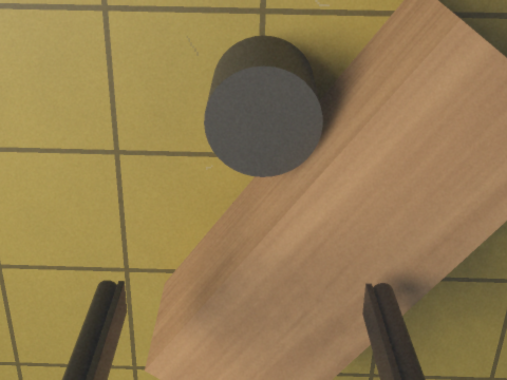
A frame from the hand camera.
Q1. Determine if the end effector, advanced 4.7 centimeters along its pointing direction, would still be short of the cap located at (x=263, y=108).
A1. nope

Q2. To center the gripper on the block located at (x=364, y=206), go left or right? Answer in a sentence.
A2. The block located at (x=364, y=206) lies to the gripper's right.

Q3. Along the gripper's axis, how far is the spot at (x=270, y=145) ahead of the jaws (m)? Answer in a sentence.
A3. The forward offset of the spot at (x=270, y=145) from the gripper's fingertips along the tool axis is 0.020 meters.

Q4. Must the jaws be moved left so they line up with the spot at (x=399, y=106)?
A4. nope

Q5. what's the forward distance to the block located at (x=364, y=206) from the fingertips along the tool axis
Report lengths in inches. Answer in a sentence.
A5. The forward distance from the fingertips along the gripper's pointing direction to the block located at (x=364, y=206) is 0.3 inches.

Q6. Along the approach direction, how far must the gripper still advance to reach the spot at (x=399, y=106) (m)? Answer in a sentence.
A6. Along the tool axis, the spot at (x=399, y=106) sits beyond the tool tip by 0.006 meters.

